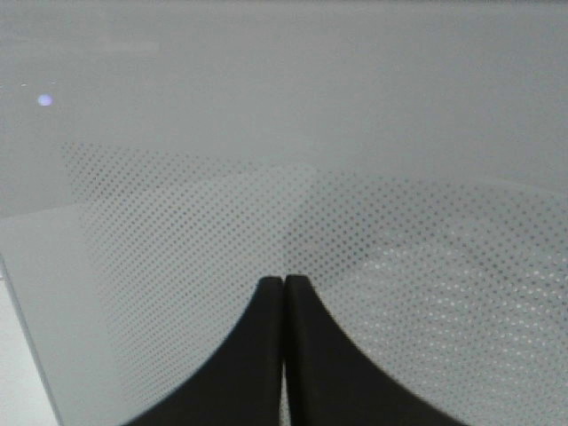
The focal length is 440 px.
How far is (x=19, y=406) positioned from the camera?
0.290 metres

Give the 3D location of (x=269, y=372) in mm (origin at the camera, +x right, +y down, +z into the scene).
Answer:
(-2, 30, 74)

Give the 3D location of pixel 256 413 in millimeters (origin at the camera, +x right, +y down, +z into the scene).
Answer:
(-3, 30, 61)

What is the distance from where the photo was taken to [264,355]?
79 mm

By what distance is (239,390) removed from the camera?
68 mm

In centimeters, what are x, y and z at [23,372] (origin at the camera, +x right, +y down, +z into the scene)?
(-18.4, 12.7, 31.4)

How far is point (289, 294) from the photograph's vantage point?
0.105 m

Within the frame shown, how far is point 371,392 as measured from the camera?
0.067m

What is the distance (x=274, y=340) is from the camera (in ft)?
0.281

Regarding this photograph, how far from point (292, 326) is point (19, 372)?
1.008 ft

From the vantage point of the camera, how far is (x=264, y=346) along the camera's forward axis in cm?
8.2

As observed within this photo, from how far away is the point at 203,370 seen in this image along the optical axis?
0.244 feet

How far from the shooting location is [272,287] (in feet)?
0.356
